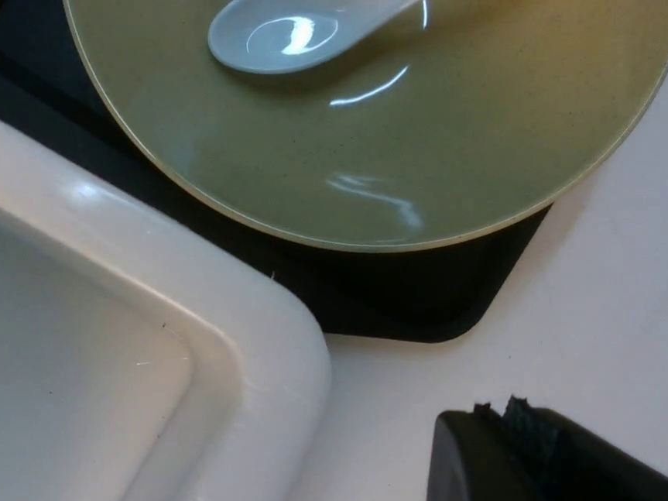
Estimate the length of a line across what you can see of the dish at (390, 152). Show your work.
Actual span ≈ 17.1 cm
Edges: (121, 125), (633, 125)
Apparent span = 633 − 121 = 512 px
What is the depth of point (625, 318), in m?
0.320
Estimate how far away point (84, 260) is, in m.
0.190
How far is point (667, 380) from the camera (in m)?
0.317
